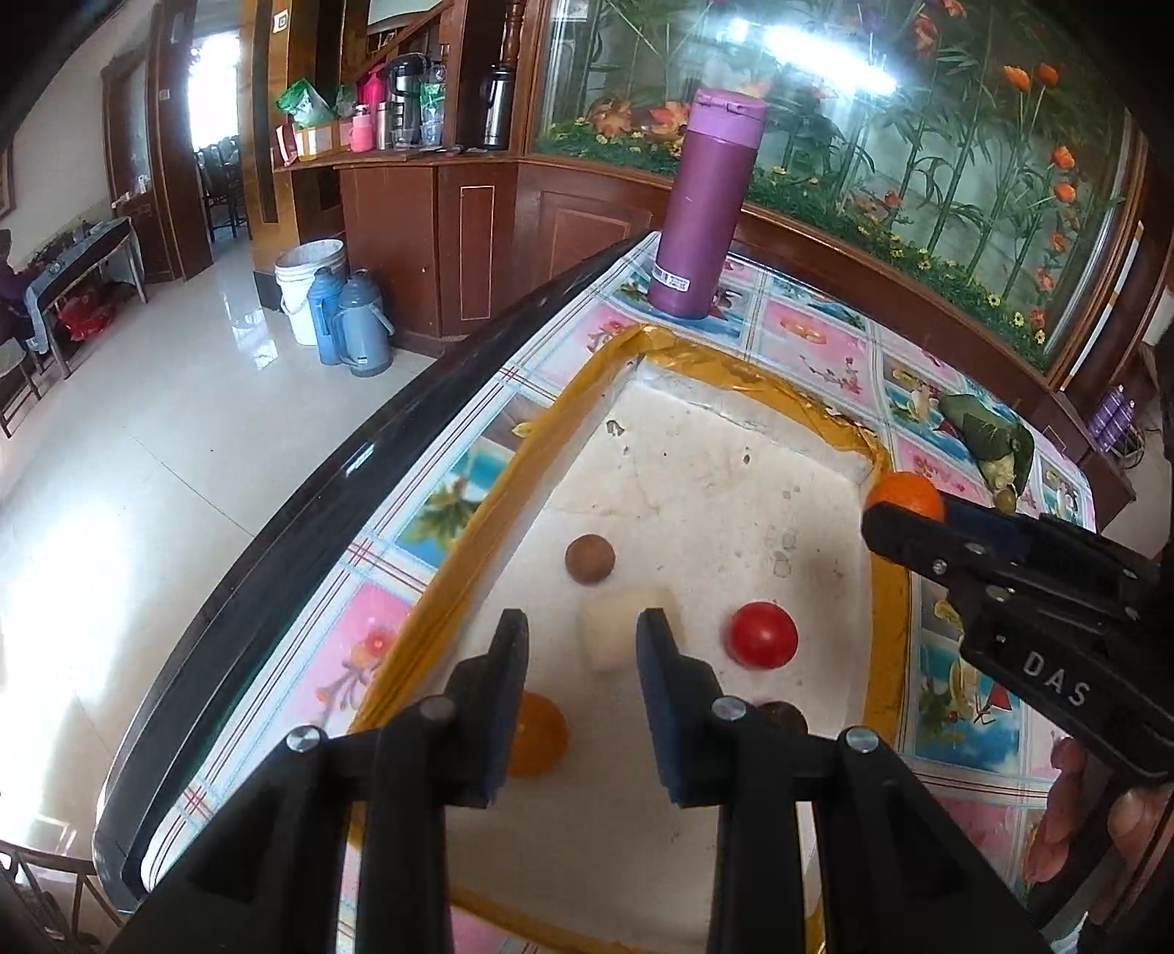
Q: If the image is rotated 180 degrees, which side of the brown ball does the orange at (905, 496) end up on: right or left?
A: Left
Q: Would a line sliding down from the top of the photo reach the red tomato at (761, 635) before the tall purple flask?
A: No
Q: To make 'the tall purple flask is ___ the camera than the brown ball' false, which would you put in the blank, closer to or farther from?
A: Closer to
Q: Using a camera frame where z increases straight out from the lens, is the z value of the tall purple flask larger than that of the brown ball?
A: Yes
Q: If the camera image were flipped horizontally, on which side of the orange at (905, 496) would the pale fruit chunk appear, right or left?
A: Right
